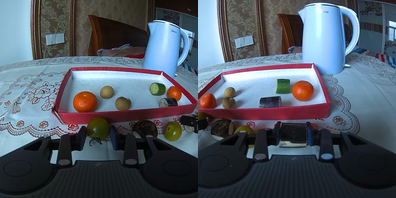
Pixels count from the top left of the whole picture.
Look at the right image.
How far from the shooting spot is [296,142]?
115 mm

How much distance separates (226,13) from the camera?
0.609 meters

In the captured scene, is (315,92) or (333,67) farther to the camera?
(333,67)

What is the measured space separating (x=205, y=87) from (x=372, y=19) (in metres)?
3.765

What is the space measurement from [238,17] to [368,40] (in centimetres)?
335.9

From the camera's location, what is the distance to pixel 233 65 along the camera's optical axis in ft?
1.683

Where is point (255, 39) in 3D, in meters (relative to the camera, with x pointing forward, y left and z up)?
(0.917, 0.389, 0.558)

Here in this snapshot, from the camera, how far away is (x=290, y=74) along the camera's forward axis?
0.329 metres

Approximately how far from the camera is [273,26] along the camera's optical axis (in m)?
1.013

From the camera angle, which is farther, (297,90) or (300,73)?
(300,73)

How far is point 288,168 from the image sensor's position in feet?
0.158

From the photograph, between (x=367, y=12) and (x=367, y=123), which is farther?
(x=367, y=12)

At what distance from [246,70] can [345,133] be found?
332 mm

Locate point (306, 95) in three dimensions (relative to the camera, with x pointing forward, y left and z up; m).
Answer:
(0.211, -0.019, 0.006)

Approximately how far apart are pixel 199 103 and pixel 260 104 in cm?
20.4

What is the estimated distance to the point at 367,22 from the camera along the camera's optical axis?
2.256 metres

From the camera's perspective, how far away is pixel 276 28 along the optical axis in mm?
1044
